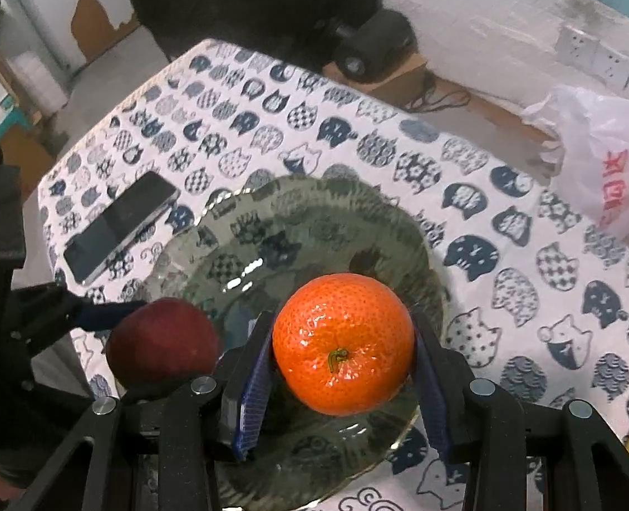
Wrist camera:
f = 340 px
* **true distance pixel (589, 114) to pixel (99, 51):** 276.0 centimeters
* **3D distance between pixel (508, 408) and pixel (440, 21):** 91.1 centimeters
* **pixel (440, 21) distance from viewpoint:** 67.4 centimeters
* **depth to pixel (610, 178):** 43.8 centimeters
* **depth to pixel (589, 114):** 42.5 centimeters
* **pixel (568, 128) vs pixel (99, 51) nearer:** pixel (568, 128)
* **pixel (508, 408) depth from viewpoint:** 6.4 centimeters
* **pixel (568, 128) ↔ pixel (540, 391) distance:** 53.0 centimeters
